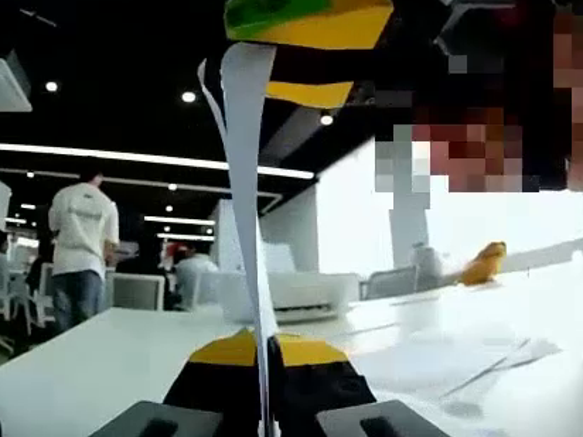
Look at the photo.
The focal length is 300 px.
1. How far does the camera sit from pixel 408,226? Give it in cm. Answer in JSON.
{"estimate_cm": 332.2}
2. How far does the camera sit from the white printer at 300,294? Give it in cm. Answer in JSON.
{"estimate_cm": 93.8}
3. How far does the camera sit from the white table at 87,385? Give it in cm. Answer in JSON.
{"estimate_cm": 22.6}
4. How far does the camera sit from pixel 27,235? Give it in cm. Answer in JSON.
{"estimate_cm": 440.4}
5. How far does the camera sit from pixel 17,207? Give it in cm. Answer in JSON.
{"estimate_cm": 441.8}
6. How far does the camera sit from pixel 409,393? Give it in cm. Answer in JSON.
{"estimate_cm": 24.8}
